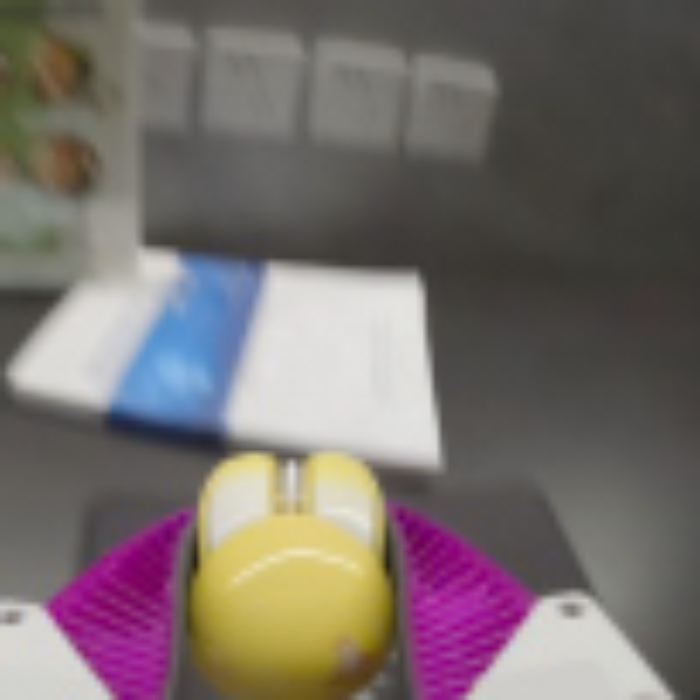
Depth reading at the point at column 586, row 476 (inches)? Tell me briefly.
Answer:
Close to 17.2 inches.
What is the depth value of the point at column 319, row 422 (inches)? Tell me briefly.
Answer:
The camera is 15.8 inches from the point at column 319, row 422.
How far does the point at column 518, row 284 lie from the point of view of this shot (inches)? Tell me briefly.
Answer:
27.8 inches from the camera.
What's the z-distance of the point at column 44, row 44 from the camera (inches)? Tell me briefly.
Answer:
Close to 15.0 inches.
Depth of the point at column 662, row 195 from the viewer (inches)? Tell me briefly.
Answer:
27.9 inches or so.
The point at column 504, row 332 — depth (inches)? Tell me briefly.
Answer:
24.0 inches, roughly.
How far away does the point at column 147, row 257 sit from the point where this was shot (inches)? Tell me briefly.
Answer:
The depth is 21.3 inches.
